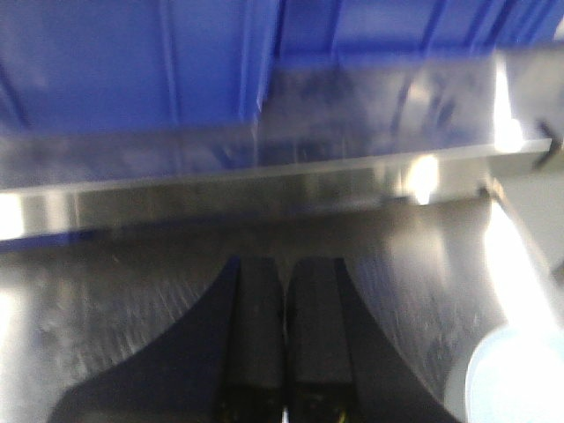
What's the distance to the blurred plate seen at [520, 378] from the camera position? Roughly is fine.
around 435 mm
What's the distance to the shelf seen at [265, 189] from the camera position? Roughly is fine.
around 425 mm
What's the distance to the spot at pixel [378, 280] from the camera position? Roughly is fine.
around 465 mm
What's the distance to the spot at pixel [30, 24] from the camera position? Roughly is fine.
around 317 mm
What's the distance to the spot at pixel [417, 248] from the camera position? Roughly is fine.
around 495 mm
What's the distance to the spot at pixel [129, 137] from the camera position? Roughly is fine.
around 399 mm
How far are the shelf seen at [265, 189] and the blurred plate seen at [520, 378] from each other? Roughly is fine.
around 312 mm
